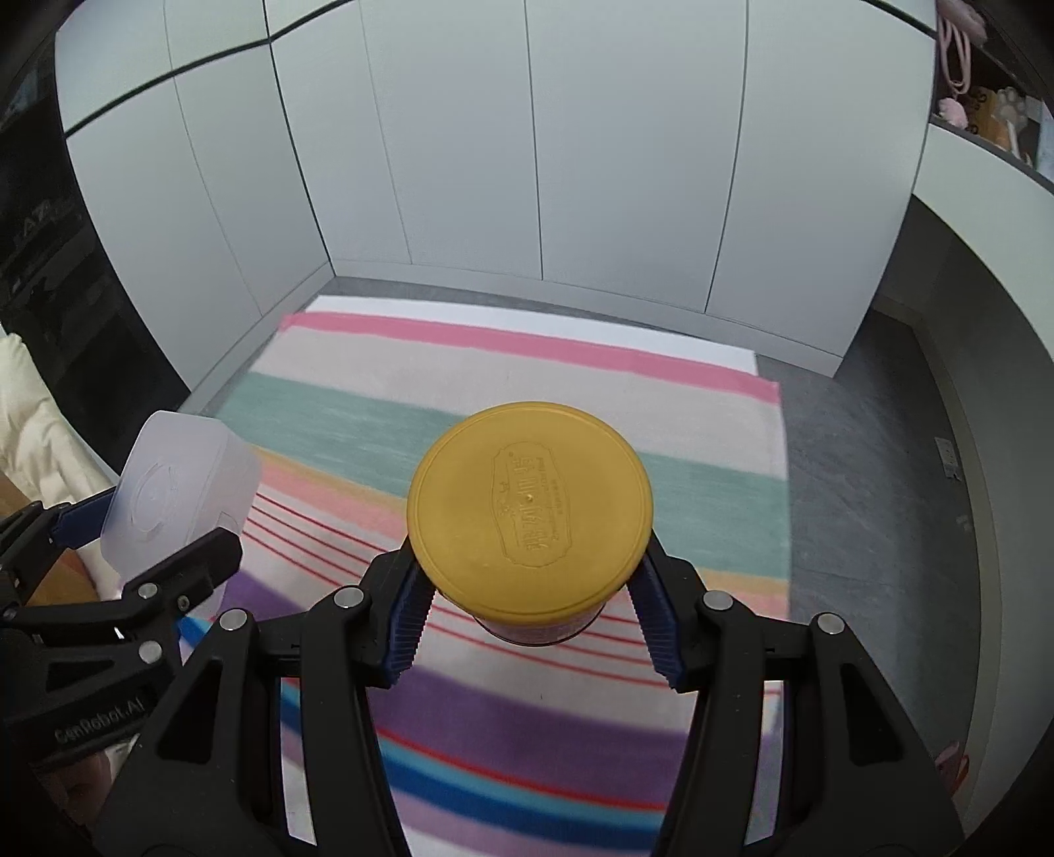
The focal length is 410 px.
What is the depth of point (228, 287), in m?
0.992
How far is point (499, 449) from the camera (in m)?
0.093
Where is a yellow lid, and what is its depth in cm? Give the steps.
Position in the image: (528, 507)
Edges: (407, 513), (652, 513)
Apparent size = 652 − 407 = 245 px
Physical size ≈ 5.3 cm
Distance = focal length × physical size / apparent size = 410 × 5.3 / 245 = 8.9 cm
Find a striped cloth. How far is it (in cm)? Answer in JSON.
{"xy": [514, 751], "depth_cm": 17.2}
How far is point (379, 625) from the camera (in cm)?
6.9
